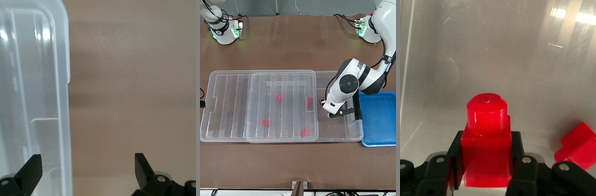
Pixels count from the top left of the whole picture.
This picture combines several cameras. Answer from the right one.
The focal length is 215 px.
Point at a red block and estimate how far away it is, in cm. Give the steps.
Position in the image: (486, 122)
Endpoints: (486, 93), (486, 187)
Span in the image = 187 - 93 = 94 px
Physical span ≈ 6.0 cm
Depth = focal length * physical span / span in the image = 215 * 6.0 / 94 = 13.7 cm
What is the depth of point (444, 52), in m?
0.234
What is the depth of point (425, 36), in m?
0.230
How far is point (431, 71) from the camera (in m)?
0.240
